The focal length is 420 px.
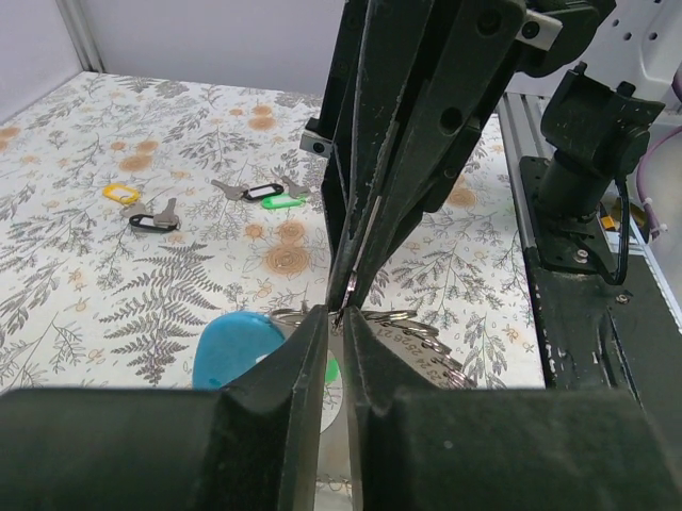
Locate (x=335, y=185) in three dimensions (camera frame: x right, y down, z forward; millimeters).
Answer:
(-4, -36, 198)

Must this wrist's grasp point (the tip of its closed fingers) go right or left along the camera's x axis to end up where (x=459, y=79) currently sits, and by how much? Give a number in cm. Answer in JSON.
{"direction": "right", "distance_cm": 4.4}

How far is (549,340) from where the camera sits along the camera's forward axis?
1.142 feet

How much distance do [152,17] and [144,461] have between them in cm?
83.6

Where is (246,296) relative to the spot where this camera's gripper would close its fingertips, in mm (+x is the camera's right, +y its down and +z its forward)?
(-84, 13, 225)

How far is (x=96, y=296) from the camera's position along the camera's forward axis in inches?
14.53

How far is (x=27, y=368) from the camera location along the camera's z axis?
318 millimetres

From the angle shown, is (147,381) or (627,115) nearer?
(147,381)

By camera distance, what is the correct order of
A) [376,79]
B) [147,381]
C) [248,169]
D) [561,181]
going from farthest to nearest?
[248,169]
[561,181]
[147,381]
[376,79]

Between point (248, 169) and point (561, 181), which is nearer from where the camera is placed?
point (561, 181)

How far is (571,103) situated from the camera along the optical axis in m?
0.372

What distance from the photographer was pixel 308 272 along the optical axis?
39.7cm

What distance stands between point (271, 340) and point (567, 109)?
35.4 cm

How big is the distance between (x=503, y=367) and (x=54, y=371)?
0.352 metres

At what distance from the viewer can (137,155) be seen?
0.528m

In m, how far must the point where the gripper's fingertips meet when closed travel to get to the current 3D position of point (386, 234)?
0.034

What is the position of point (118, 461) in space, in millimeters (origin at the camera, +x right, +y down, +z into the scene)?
(-17, 15, 30)

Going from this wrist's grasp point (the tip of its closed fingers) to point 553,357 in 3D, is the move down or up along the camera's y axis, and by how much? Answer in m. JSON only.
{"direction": "down", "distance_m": 0.060}

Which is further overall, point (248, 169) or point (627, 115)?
point (248, 169)

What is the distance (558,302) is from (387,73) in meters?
0.313

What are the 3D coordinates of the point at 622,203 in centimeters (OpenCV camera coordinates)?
(26.2, -5.4, 38.4)

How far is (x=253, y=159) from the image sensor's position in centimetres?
53.0

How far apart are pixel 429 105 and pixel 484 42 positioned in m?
0.026

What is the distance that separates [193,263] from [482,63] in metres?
0.333

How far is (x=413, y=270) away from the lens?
402mm

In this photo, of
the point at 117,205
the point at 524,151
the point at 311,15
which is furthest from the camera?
the point at 311,15

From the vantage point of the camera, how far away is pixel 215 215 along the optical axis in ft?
1.479
